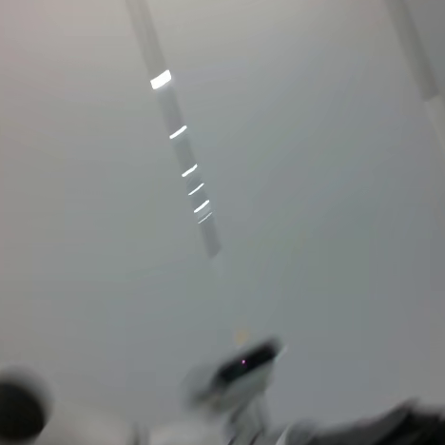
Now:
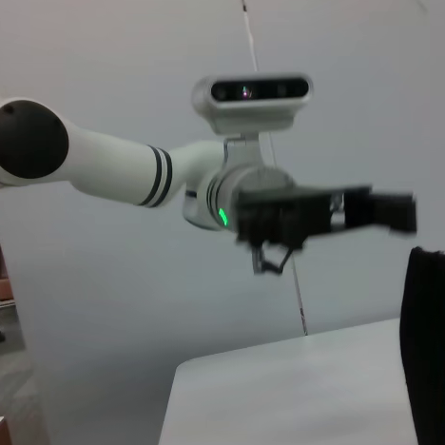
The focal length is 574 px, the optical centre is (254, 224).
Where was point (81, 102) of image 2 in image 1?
[50, 330]
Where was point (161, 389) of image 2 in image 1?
out of view
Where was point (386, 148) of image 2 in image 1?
[346, 345]
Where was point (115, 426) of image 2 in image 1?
out of view
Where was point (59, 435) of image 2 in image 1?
out of view
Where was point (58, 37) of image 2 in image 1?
[29, 272]
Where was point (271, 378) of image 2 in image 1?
out of view
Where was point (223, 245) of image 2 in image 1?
out of view
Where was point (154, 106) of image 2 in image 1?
[121, 327]
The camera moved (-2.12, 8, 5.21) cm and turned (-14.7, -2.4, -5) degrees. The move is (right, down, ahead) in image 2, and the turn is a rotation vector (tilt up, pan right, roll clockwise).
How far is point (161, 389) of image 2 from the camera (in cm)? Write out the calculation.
In image 1: out of view, so can't triangulate
Estimated depth: about 85.8 cm
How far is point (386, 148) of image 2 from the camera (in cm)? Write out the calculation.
In image 1: (346, 345)
Lens distortion: small
With the camera's turn undone = (346, 345) rotated by (14.7, 2.4, 5) degrees = (364, 205)
Shift in y = 205 - 148 = 57 px
Pixels from centre = 205 - 224 = -19 px
Depth = (focal length * move down - pixels from centre * move ahead) / shift = (574 * 8 - (-19) * 5.21) / 57 = (4592 - (-98.99)) / 57 = 4690.99 / 57 = 82.3 cm
